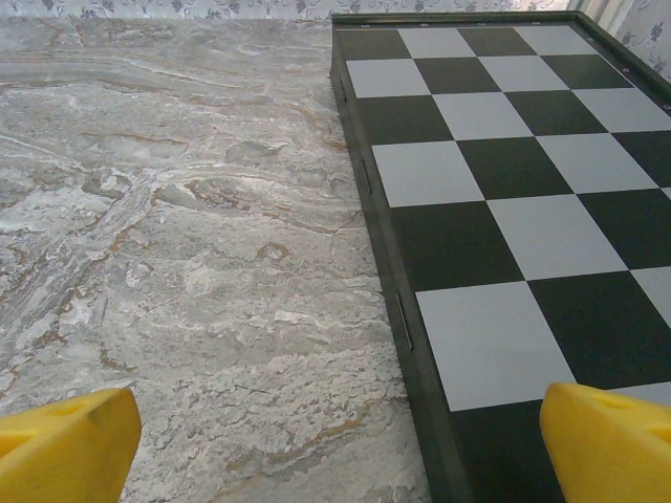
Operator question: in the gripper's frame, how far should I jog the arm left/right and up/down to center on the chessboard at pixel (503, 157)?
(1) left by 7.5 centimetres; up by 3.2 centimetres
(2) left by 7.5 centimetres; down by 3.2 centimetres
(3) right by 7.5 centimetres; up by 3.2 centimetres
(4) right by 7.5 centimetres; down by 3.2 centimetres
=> 3
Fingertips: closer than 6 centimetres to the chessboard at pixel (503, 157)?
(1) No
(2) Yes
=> 1
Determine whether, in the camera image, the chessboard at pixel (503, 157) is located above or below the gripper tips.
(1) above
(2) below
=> 1
